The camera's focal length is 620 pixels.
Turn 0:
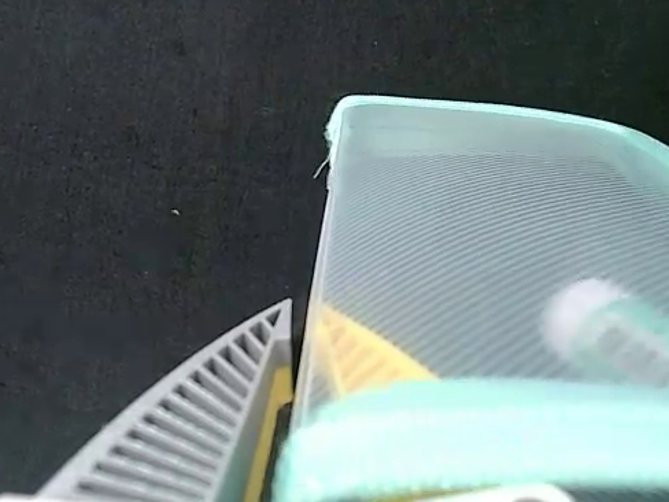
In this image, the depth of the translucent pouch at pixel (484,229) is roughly 21 cm.
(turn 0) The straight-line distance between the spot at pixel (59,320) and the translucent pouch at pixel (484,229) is 18 cm.
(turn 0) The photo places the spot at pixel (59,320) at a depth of 27 cm.
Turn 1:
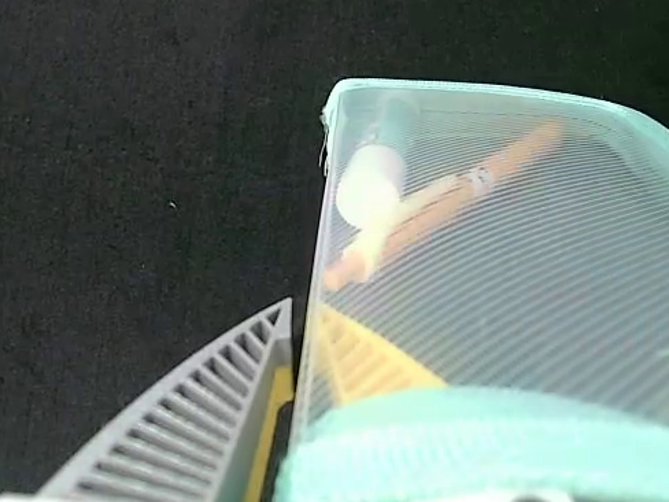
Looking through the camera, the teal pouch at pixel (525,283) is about 17 cm away.
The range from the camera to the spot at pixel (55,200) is 27 cm.
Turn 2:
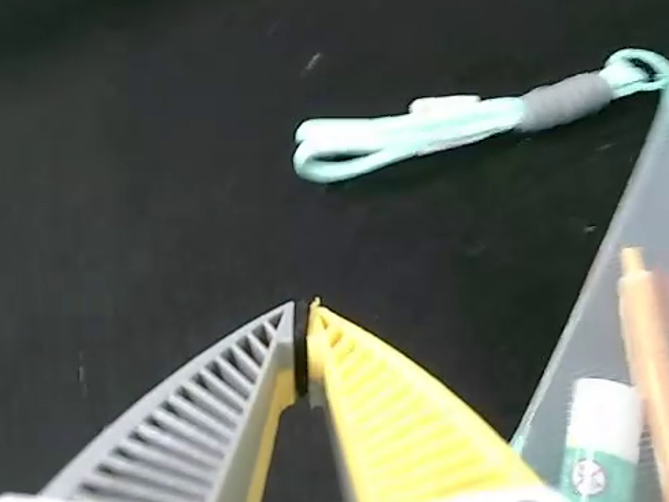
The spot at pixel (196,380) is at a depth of 11 cm.
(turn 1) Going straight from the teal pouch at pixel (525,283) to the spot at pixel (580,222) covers 3 cm.
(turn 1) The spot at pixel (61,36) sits 27 cm from the camera.
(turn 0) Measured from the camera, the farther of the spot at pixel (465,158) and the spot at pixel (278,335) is the spot at pixel (465,158).
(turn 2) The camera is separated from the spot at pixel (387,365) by 12 cm.
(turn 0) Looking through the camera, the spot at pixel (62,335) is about 27 cm away.
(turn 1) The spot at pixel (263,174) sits 25 cm from the camera.
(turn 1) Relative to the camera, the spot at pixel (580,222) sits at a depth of 18 cm.
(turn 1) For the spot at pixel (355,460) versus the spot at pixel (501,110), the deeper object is the spot at pixel (501,110).
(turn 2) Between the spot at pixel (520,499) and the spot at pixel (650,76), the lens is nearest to the spot at pixel (520,499).
